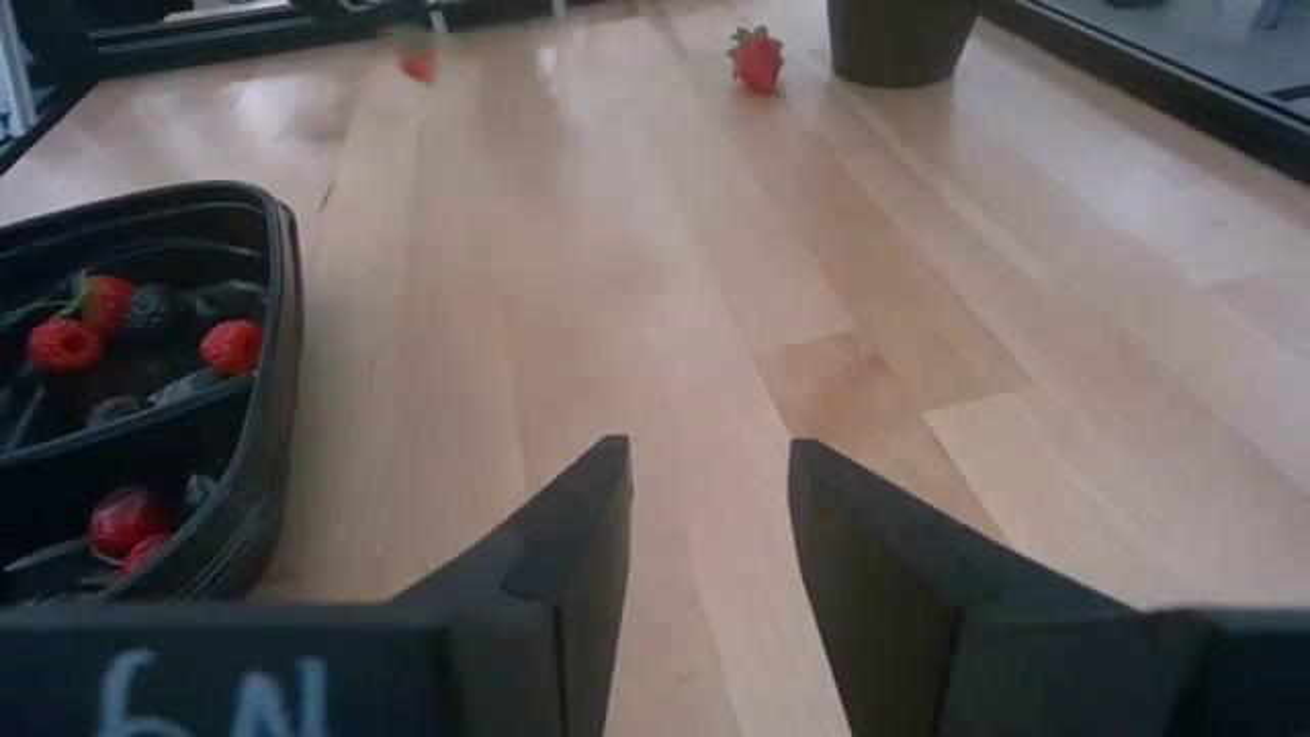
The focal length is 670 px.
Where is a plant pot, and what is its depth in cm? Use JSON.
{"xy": [897, 39], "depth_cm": 40.1}
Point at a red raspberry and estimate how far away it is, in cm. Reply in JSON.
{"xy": [107, 295], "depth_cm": 28.5}
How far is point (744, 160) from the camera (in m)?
0.372
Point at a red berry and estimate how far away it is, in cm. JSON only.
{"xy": [62, 338], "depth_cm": 27.4}
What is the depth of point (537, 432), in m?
0.242
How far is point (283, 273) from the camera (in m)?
0.245
